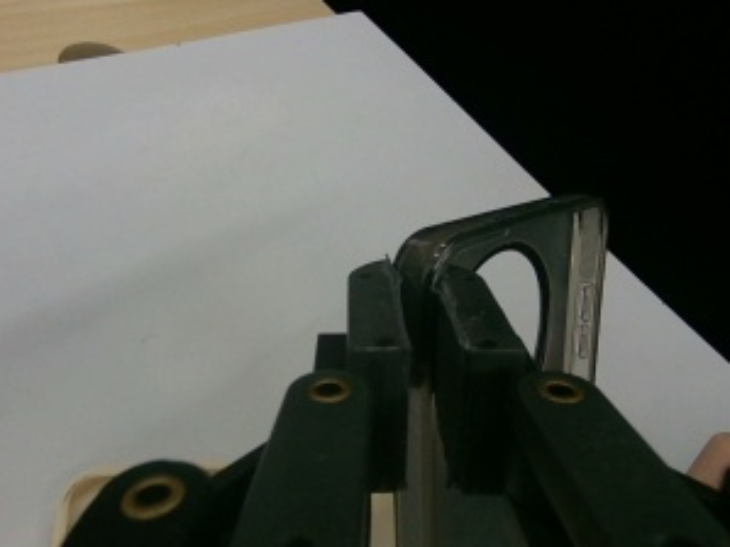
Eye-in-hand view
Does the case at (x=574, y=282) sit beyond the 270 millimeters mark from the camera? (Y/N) N
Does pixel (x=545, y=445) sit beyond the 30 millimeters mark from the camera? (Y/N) Y
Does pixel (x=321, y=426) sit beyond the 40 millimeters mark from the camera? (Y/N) Y
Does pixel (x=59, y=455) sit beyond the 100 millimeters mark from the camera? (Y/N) Y
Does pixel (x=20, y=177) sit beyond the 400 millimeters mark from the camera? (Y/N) N
